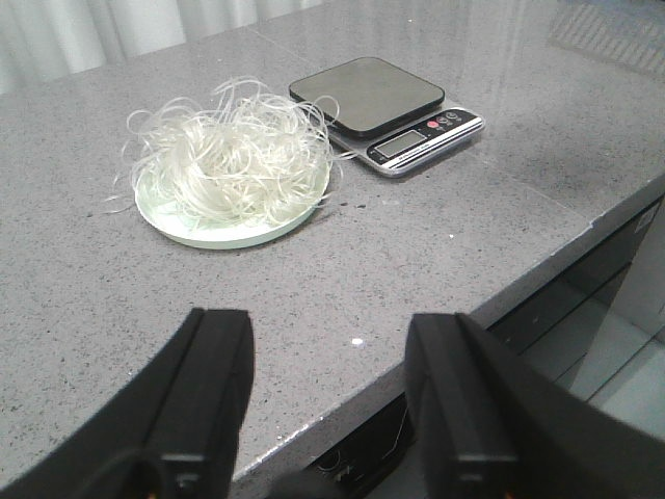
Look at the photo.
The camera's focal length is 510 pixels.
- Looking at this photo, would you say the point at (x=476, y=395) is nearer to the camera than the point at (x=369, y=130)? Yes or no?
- Yes
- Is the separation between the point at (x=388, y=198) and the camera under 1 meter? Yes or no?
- Yes
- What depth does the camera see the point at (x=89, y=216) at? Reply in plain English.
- The camera is 0.485 meters from the point at (x=89, y=216).
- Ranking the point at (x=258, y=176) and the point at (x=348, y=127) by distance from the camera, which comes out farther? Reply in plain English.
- The more distant is the point at (x=348, y=127).
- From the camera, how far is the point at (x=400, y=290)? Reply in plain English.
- Maybe 0.399 meters.
